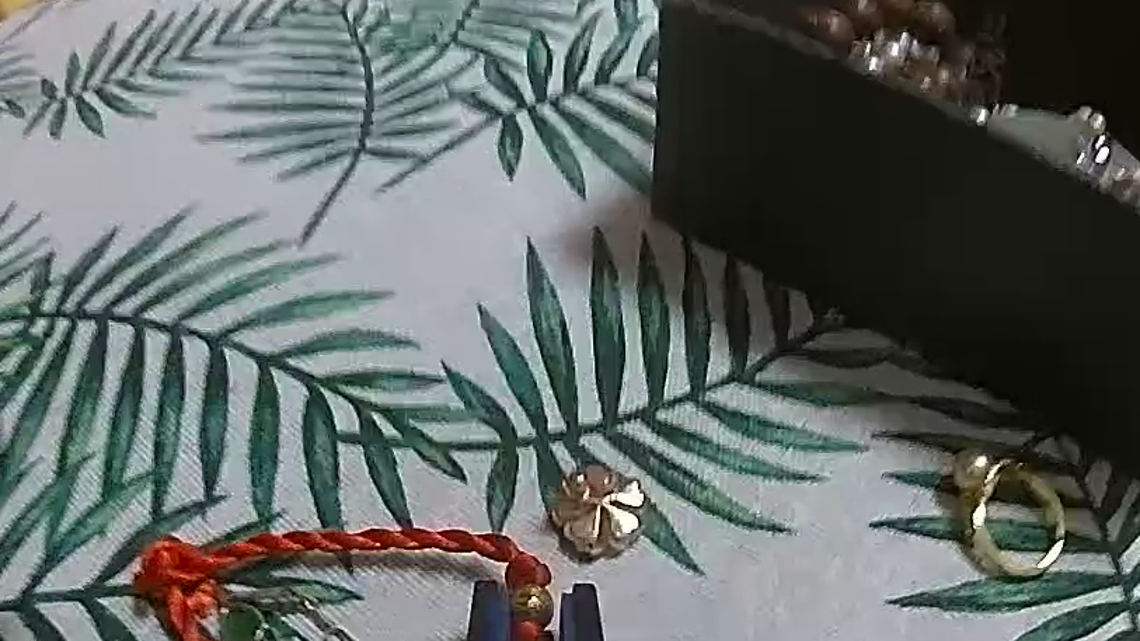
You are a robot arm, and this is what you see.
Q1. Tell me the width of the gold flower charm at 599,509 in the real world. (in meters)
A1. Somewhere near 0.016 meters.

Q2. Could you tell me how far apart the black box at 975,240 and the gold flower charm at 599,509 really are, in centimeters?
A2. Somewhere around 8.2 centimeters.

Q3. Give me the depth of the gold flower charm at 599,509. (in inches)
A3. 5.6 inches from the camera.

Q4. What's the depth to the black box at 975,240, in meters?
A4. About 0.137 meters.

